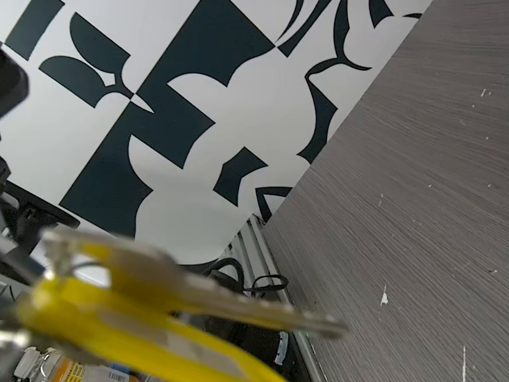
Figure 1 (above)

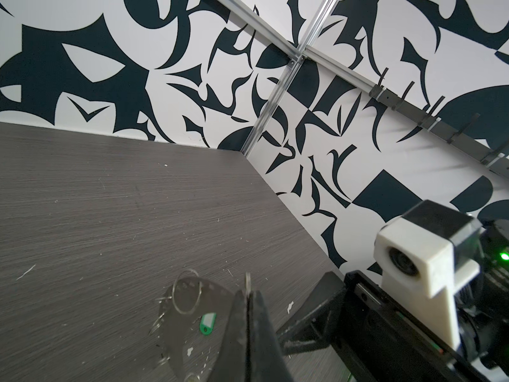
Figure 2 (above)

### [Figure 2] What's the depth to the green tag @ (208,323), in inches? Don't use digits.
fourteen inches

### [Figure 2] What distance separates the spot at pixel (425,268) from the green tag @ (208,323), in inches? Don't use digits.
thirteen inches

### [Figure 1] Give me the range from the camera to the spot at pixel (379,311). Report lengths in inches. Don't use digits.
fourteen inches

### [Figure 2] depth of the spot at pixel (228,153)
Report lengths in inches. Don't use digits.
thirty-four inches

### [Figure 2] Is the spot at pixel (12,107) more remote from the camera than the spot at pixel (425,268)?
yes

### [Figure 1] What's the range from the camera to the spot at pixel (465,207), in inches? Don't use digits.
thirteen inches

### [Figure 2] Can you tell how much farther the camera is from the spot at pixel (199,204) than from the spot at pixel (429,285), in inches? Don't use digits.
seventeen inches

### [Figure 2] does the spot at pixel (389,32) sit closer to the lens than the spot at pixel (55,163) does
no

